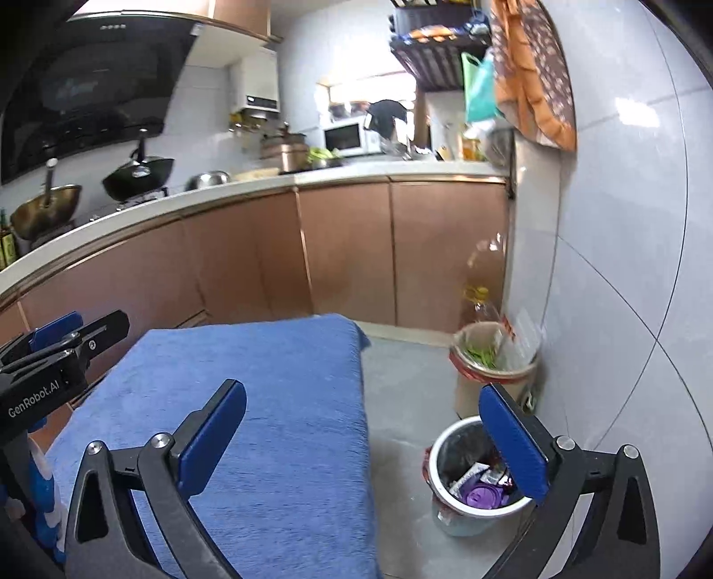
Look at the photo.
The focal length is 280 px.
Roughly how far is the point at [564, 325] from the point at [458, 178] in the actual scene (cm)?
62.1
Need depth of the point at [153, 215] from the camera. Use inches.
22.7
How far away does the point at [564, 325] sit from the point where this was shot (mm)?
573
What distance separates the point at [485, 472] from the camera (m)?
0.528
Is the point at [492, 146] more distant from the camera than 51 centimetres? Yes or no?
yes
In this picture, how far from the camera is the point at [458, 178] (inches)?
34.7
